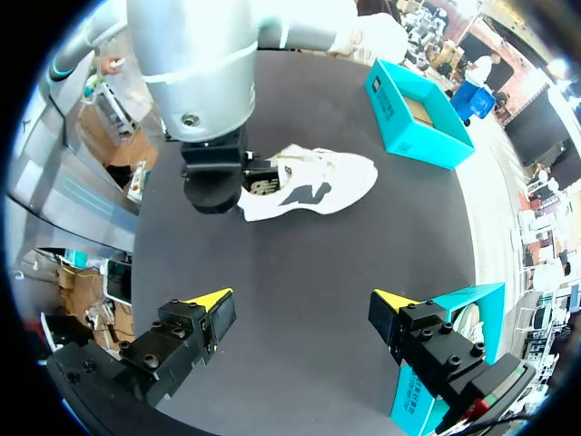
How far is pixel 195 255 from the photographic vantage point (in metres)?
0.344

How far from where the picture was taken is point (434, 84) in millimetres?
488

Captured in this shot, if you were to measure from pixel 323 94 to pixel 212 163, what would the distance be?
1.691ft

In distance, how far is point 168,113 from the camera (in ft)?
0.354

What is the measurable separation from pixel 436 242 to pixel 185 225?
2.033 ft

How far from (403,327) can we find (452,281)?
20.42 inches

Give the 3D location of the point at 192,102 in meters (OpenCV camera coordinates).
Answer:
(-0.083, -0.091, 0.104)

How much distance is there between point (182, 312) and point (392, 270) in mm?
419

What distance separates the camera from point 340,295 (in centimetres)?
36.2

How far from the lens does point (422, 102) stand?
0.602 metres

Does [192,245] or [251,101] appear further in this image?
[192,245]

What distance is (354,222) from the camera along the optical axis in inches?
16.09

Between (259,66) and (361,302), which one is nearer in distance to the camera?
(361,302)

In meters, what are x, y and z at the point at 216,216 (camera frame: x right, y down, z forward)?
(-0.182, -0.014, 0.372)

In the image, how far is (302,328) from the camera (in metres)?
0.334

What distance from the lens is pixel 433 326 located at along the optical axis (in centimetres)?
6.0
